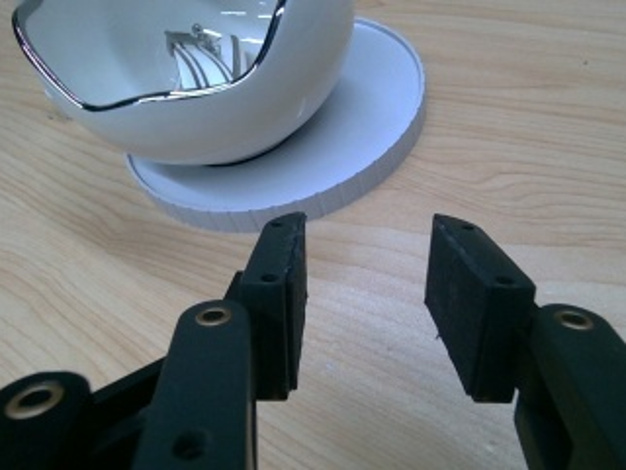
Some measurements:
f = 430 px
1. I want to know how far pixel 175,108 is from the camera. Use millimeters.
151 millimetres.
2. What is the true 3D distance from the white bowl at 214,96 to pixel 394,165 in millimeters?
90 millimetres.
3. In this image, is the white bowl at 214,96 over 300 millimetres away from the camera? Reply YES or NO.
NO.
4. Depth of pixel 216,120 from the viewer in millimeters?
157 millimetres.
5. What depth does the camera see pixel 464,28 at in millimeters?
260 millimetres.
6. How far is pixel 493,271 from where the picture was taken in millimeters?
75 millimetres.
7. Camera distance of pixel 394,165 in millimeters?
200 millimetres.
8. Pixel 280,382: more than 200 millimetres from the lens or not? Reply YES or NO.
NO.
